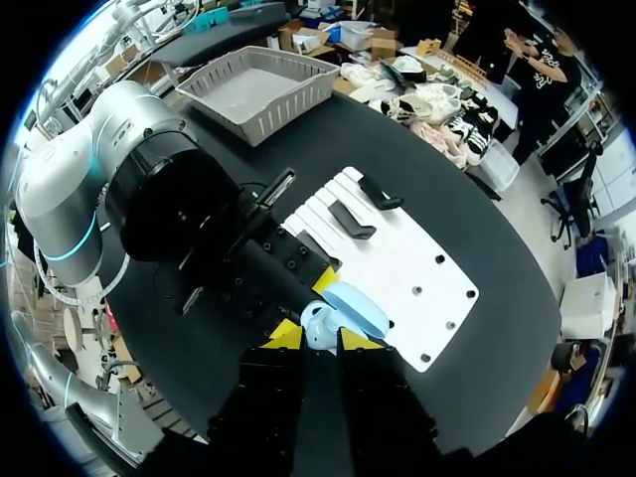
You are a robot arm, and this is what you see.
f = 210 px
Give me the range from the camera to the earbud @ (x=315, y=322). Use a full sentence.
The estimated depth of the earbud @ (x=315, y=322) from the camera is 12.5cm.

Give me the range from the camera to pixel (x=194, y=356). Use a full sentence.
The estimated depth of pixel (x=194, y=356) from the camera is 24.9cm.

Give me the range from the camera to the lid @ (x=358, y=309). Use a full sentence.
The estimated depth of the lid @ (x=358, y=309) from the camera is 11.4cm.

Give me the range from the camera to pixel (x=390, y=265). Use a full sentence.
The estimated depth of pixel (x=390, y=265) from the camera is 27.5cm.

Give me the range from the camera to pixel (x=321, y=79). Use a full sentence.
The estimated depth of pixel (x=321, y=79) from the camera is 29.5cm.

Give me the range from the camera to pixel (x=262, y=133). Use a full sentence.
The estimated depth of pixel (x=262, y=133) from the camera is 32.1cm.

